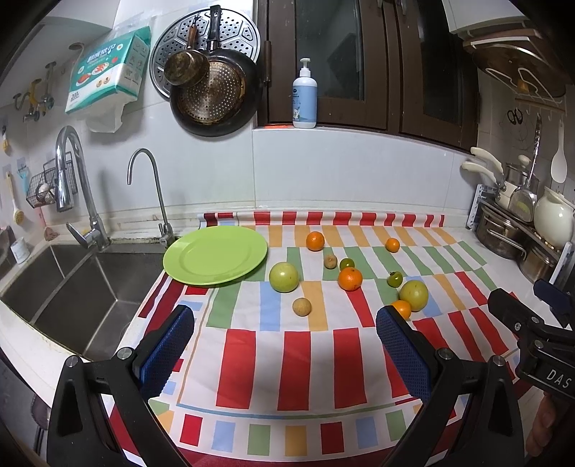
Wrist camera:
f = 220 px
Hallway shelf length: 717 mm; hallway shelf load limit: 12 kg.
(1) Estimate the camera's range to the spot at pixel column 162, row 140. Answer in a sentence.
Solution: The depth of the spot at pixel column 162, row 140 is 0.473 m.
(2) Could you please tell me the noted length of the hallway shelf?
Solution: The hallway shelf's noted length is 717 mm.
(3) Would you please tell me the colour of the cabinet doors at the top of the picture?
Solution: The cabinet doors are dark brown.
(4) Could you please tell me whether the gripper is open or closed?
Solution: The gripper is open.
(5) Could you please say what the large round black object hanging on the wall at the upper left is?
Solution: It is a frying pan.
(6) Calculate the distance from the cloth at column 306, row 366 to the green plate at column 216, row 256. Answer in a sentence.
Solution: Measured in 3D, the distance from the cloth at column 306, row 366 to the green plate at column 216, row 256 is 0.295 m.
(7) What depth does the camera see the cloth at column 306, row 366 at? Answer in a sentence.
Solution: From the lens, the cloth at column 306, row 366 is about 0.242 m away.
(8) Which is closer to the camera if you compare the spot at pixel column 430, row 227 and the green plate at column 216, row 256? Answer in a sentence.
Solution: Of the green plate at column 216, row 256 and the spot at pixel column 430, row 227, the one nearer the lens is the green plate at column 216, row 256.
